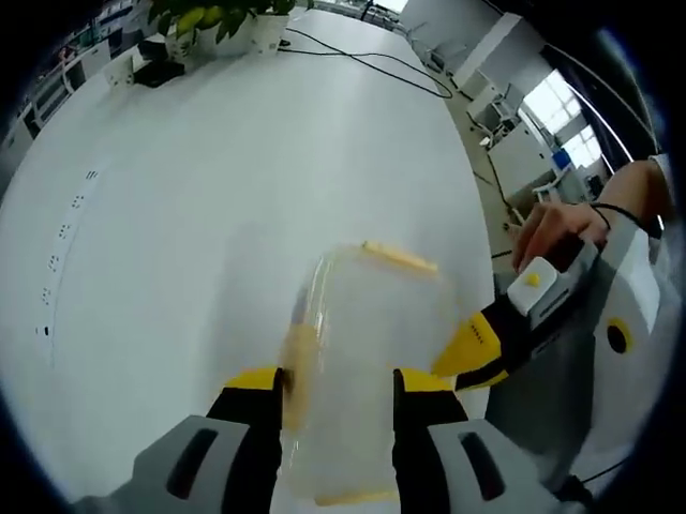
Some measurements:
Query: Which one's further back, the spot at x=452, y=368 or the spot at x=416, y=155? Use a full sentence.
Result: Between the spot at x=452, y=368 and the spot at x=416, y=155, the object deeper in the scene is the spot at x=416, y=155.
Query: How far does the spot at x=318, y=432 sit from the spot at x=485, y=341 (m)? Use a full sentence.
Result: In the real scene, the spot at x=485, y=341 and the spot at x=318, y=432 are separated by 0.155 m, point to point.
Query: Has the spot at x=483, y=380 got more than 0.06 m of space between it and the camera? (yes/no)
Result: Yes.
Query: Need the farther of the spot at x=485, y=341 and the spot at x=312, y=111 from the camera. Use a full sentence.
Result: In this photo, of the spot at x=485, y=341 and the spot at x=312, y=111, the more distant one is the spot at x=312, y=111.
